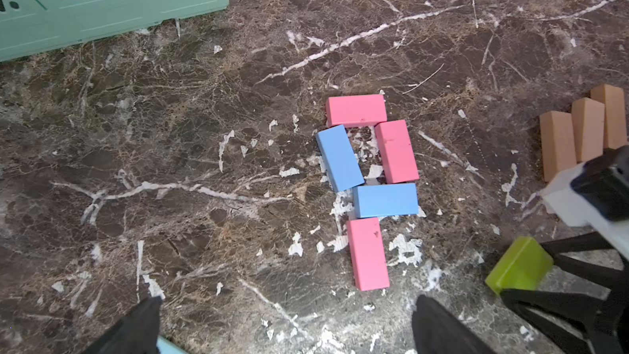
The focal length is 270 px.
(1) Quick check: width of the pink building block at [399, 163], in millimeters?
Solution: 33 millimeters
(2) For a two-finger grasp, how wide is the light blue block at [344, 172], in millimeters?
Solution: 31 millimeters
(3) The pink building block at [399, 163] is how far from the camera, in millimeters?
Solution: 269 millimeters
(4) What depth does the camera see the light blue block at [344, 172] at, in millimeters?
Solution: 263 millimeters
(5) What is the longest dimension of the light blue block at [344, 172], in millimeters?
Solution: 60 millimeters
(6) What's the physical length of the pink building block at [399, 163], in millimeters?
Solution: 60 millimeters
(7) What depth does the camera see the light-blue block at [381, 199] at, in millimeters?
Solution: 260 millimeters
